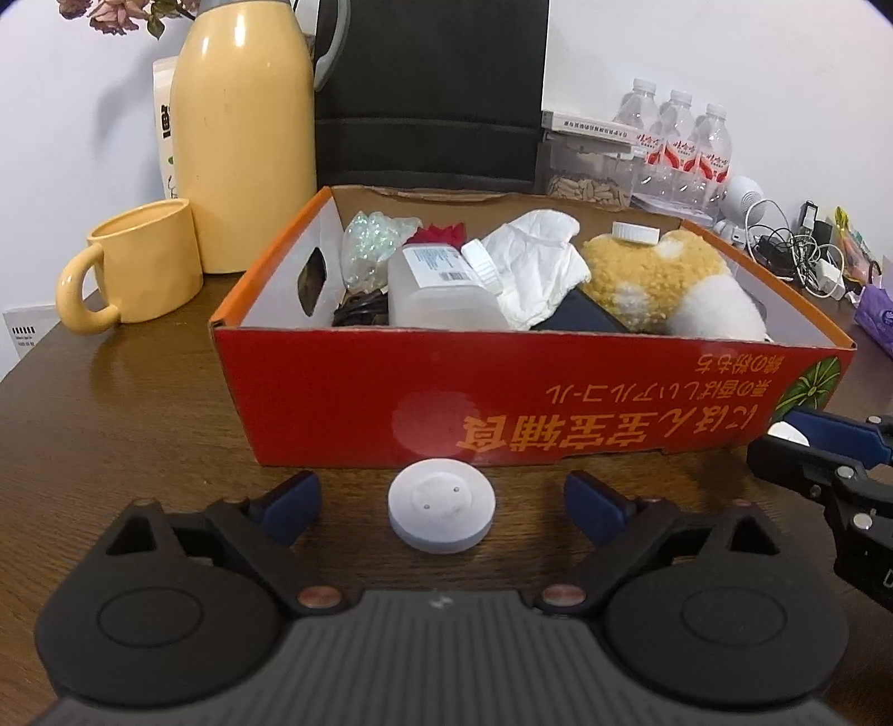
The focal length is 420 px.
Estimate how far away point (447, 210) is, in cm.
32.8
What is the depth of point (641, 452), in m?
0.187
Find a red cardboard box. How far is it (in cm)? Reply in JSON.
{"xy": [321, 394], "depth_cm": 14.3}
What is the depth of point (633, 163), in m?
0.397
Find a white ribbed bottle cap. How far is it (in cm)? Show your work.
Location: (441, 502)
Endpoints: (388, 505), (495, 505)
Size in the image = 495 − 388 = 107 px
Physical size ≈ 4.0 cm
Distance = focal length × physical size ÷ size in the image = 420 × 4.0 ÷ 107 = 15.7 cm
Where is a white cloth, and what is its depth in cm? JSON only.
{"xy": [531, 251], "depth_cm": 21.3}
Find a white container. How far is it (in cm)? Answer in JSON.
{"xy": [435, 291], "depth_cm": 16.4}
